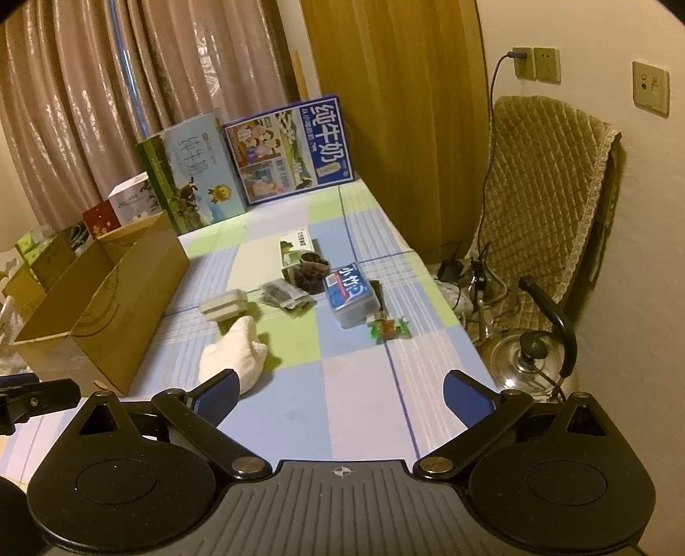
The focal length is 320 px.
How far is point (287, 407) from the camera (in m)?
0.321
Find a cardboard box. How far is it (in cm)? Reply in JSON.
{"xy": [91, 331], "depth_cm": 32.0}
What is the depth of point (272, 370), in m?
0.366
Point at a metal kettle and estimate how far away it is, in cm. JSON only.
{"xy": [531, 362], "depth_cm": 43.6}
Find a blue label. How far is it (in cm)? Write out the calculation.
Location: (346, 284)
Opposite edges: (327, 296), (362, 275)
Size in pixels = sqrt((362 - 327)^2 + (296 - 275)^2) = 41 px
True size ≈ 5.1 cm
Distance from the camera = focal length * true size / size in pixels = 320 * 5.1 / 41 = 39.8 cm
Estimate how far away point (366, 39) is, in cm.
63.0
